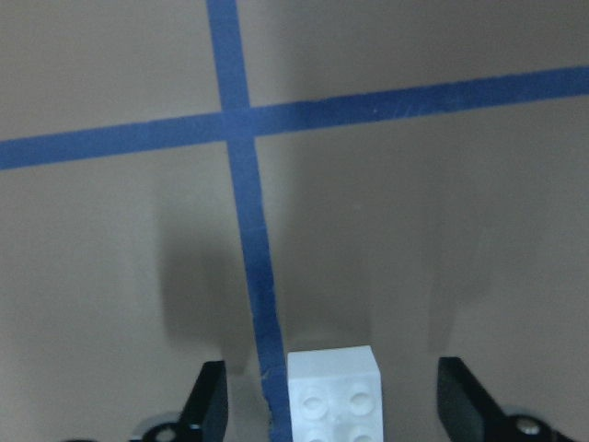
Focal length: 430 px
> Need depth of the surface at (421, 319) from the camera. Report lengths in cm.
16.4 cm.
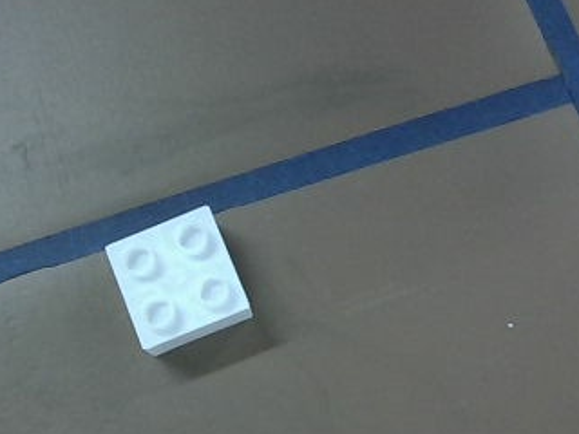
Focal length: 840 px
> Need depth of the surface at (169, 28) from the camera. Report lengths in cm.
27.2 cm.
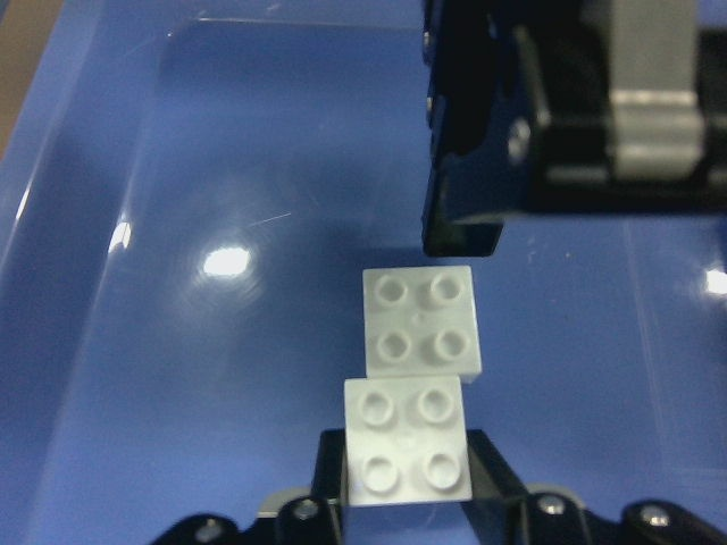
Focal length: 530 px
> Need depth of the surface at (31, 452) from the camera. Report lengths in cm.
15.3 cm.
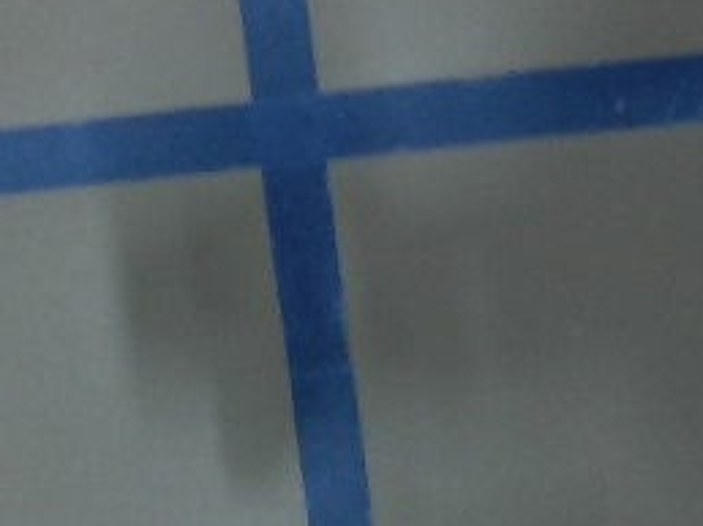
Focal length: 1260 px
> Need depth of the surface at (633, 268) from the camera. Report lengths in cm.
18.2 cm.
